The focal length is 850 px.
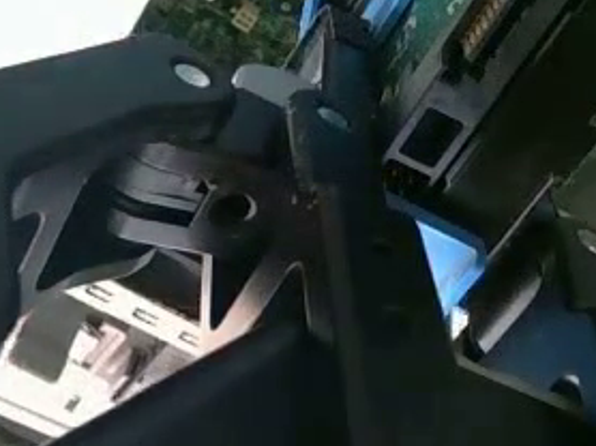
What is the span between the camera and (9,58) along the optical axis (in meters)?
0.315

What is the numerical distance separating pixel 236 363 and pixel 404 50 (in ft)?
0.228

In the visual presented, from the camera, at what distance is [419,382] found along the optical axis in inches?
3.03

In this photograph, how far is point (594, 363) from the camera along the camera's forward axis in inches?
3.70

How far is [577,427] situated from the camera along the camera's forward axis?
8.8cm

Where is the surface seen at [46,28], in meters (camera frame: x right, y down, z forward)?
(-0.089, -0.069, 0.305)

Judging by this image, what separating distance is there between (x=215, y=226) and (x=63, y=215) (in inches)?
0.77

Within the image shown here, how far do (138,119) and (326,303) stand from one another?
0.033 meters

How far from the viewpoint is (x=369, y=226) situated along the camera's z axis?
0.093 m

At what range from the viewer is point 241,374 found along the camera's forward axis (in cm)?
7.9

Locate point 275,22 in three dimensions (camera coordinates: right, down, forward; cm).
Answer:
(-1.2, -10.6, 44.4)

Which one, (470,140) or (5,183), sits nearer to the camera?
(5,183)

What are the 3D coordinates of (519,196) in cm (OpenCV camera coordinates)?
(3.2, -0.4, 12.2)

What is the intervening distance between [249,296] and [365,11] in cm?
7.3

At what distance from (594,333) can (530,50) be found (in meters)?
0.038

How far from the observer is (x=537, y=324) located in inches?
4.51

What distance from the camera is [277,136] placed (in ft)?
0.381

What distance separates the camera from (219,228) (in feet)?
0.362
